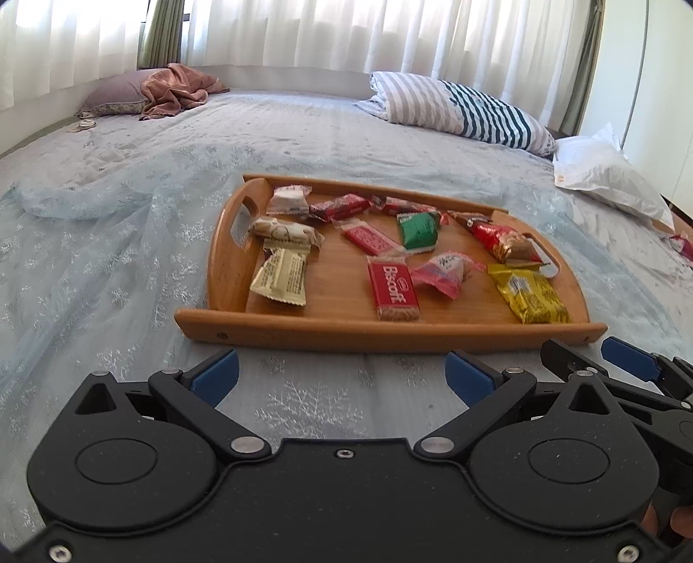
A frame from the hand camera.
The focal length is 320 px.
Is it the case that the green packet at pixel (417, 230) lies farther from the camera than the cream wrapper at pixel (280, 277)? yes
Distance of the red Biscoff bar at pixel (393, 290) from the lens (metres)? 0.252 m
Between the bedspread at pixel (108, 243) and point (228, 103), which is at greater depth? point (228, 103)
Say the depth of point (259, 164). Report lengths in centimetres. 44.2 cm
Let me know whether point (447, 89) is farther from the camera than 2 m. no
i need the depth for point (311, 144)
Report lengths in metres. 0.625 m
